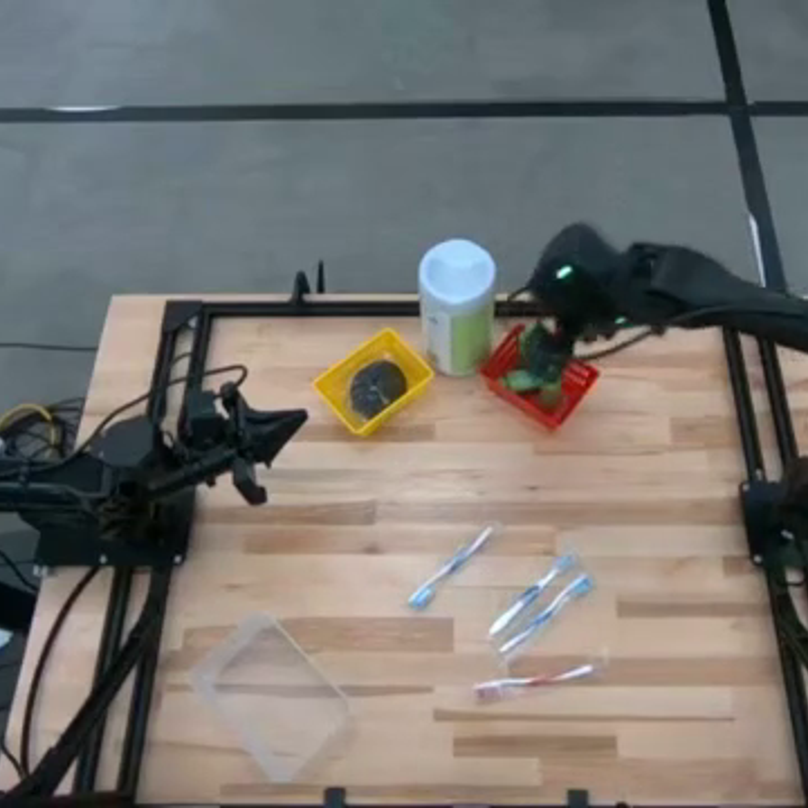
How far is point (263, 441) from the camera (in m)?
0.873
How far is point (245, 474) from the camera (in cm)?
79.7
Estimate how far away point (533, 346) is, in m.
0.845
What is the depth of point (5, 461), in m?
0.825
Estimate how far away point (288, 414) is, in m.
0.882
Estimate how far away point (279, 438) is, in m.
0.879
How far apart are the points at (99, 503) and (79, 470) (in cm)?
4.8
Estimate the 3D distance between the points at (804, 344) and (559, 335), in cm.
27.7
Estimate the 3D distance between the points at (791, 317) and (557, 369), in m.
0.266
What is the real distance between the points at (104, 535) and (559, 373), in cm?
62.3
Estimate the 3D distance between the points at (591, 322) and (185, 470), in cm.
50.7
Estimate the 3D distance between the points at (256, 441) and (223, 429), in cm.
4.6
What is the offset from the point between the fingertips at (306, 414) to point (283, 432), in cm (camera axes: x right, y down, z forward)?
-2.5, 2.2, -1.3
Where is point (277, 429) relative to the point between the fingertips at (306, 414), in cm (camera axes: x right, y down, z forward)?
-3.1, 1.9, -2.1
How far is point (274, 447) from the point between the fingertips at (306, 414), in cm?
5.6
